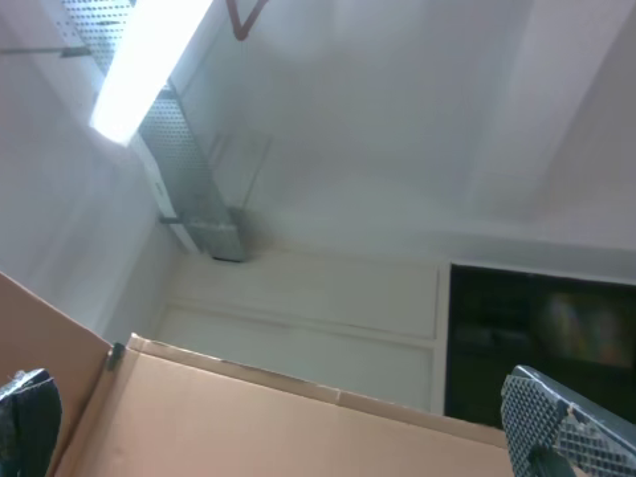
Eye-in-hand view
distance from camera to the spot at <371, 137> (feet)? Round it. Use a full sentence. Relative to the camera, the spot at <371, 137> sits at a depth of 8 feet.
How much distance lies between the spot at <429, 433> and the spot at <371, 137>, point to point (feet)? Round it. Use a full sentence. The segment joining the spot at <429, 433> and the spot at <371, 137> has a length of 6 feet.
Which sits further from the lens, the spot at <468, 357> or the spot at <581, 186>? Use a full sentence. Checking the spot at <581, 186> against the spot at <468, 357>, the farther from the camera turns out to be the spot at <468, 357>.
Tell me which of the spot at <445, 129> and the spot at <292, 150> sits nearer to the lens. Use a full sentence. Of the two, the spot at <445, 129> and the spot at <292, 150>, the one nearest the camera is the spot at <445, 129>.
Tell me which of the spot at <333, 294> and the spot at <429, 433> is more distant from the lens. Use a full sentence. Of the pair the spot at <333, 294> and the spot at <429, 433>, the one farther out is the spot at <333, 294>.
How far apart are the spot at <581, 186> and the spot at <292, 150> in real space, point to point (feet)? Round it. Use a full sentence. The distance of the spot at <581, 186> from the spot at <292, 150> is about 5 feet.
